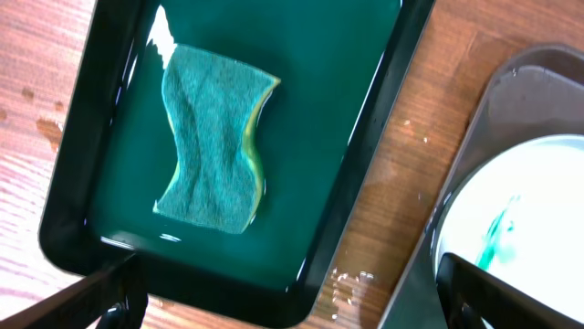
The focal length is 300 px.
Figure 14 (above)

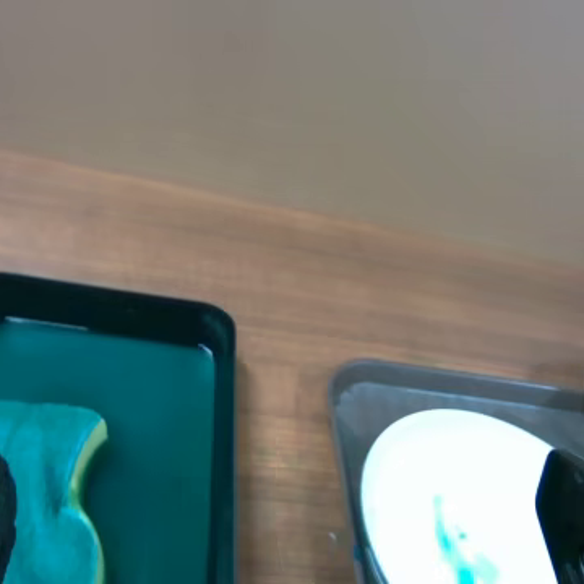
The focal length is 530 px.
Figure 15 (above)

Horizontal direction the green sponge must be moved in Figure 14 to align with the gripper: right.
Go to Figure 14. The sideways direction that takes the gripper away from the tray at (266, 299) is right.
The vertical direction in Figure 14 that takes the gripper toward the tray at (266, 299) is down.
